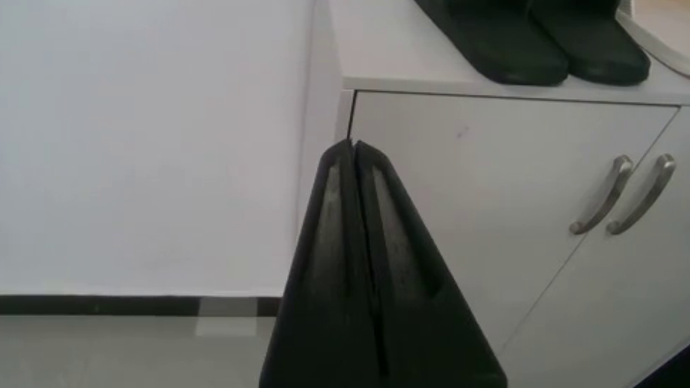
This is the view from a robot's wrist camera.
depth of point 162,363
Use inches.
33.7 in
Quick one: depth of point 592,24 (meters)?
0.364 m
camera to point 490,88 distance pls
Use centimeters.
30.4 cm
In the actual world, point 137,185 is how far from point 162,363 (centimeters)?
37.6 cm
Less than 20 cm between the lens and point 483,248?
no
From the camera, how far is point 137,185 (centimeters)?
68.1 cm
